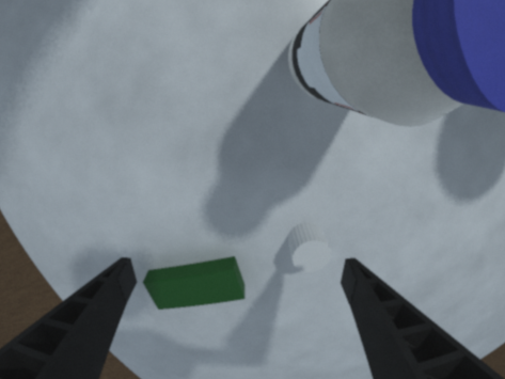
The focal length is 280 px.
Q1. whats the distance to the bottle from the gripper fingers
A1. Close to 11.6 centimeters.

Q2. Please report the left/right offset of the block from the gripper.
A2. 3.0 centimeters left, roughly.

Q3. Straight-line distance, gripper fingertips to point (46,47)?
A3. Around 18.4 centimeters to point (46,47).

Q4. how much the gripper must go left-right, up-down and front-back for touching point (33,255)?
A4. I'd say 18.8 centimeters left, 5.1 centimeters down and 6.3 centimeters forward.

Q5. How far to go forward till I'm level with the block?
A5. Approx. 4.6 centimeters.

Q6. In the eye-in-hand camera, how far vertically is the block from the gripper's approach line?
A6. Approximately 4.7 centimeters down.

